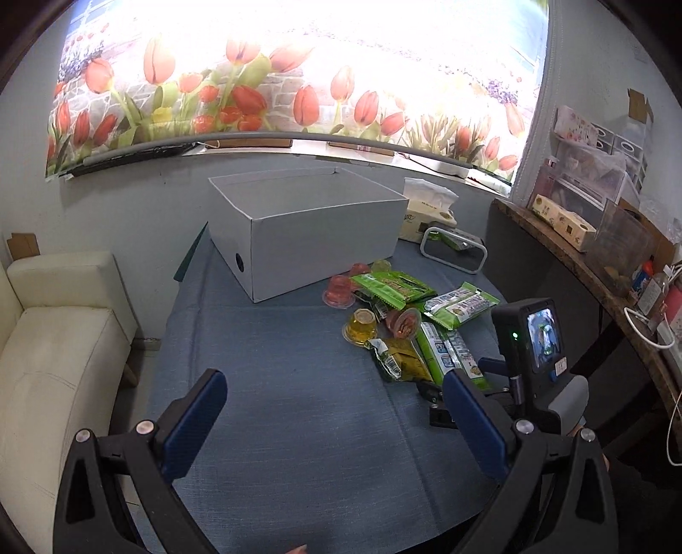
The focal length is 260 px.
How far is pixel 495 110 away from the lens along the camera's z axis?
55.3 centimetres

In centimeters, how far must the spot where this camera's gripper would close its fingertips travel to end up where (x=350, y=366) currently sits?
16.3

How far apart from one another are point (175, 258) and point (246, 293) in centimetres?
47.7

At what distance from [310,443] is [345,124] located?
0.628 m

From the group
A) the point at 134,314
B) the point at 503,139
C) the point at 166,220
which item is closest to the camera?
the point at 166,220

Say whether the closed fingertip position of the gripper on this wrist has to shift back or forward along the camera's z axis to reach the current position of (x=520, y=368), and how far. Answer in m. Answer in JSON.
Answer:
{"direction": "forward", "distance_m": 0.031}

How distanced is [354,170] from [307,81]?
261mm

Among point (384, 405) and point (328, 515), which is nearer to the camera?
point (328, 515)

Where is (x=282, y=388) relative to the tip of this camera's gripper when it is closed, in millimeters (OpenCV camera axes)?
(-55, 60, 121)

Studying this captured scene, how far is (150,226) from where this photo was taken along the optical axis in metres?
0.574

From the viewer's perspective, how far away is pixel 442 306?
354 mm

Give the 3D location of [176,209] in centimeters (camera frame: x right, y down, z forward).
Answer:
(-42.2, -22.4, 57.0)

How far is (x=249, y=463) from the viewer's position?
18.5cm

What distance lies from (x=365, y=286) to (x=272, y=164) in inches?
16.99

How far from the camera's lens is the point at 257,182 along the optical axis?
0.434m

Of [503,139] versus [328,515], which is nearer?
[328,515]

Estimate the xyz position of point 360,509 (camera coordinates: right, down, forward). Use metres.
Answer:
(0.020, 0.182, 0.167)

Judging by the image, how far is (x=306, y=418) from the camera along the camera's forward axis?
23.0 cm

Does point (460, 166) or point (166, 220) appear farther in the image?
point (460, 166)

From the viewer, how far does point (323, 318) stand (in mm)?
338

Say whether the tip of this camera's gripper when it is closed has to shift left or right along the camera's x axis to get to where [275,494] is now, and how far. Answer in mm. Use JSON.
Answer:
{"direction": "left", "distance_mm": 51}

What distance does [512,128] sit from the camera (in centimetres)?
59.5

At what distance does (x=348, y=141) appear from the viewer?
0.556 meters

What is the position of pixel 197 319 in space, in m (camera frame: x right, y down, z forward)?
(-0.176, 0.031, 0.297)

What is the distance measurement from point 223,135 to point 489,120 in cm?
75.4

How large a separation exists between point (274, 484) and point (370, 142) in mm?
683

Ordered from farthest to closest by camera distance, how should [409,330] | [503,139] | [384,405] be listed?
[503,139]
[409,330]
[384,405]
